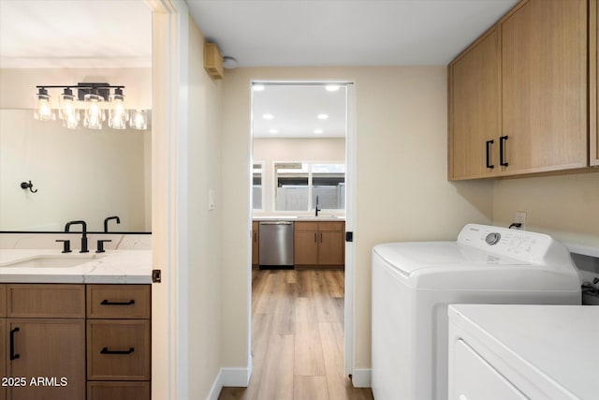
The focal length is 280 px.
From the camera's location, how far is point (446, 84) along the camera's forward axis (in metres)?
2.00

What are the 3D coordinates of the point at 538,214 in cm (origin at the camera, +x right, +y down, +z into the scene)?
(136, 8, 162)

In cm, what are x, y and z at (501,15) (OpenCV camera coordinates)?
(102, -93, 144)

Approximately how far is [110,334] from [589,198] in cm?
238

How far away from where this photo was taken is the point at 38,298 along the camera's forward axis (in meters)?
1.38

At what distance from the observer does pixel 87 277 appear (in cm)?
138

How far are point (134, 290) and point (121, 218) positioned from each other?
2.84ft

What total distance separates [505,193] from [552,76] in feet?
3.03

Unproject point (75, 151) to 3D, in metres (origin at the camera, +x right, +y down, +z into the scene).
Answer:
(-1.63, -0.35, 2.07)

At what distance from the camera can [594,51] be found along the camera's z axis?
1.02m

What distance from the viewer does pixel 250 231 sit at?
2.06m

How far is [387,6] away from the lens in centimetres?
137

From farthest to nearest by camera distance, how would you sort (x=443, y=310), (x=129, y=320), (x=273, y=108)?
(x=273, y=108)
(x=129, y=320)
(x=443, y=310)

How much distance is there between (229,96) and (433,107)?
4.73 ft

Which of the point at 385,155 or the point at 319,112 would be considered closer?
the point at 385,155

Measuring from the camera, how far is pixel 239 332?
79.2 inches

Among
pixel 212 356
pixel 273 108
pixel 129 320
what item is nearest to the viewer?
pixel 129 320

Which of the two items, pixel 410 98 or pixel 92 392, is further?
pixel 410 98

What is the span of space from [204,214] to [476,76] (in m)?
1.78

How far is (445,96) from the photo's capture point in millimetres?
2010

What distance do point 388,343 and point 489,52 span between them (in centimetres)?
165

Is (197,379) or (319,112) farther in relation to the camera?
(319,112)

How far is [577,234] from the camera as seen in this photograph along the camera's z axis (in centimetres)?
139
